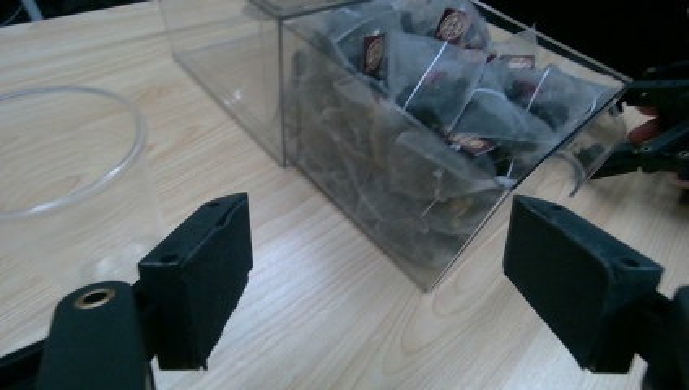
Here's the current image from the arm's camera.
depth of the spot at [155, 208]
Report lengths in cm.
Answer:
16.1
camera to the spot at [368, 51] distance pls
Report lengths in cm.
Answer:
18.3
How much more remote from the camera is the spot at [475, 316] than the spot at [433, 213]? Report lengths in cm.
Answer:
2.7
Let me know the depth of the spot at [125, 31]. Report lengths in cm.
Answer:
35.9
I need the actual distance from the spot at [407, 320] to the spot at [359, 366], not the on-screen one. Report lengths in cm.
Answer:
3.6
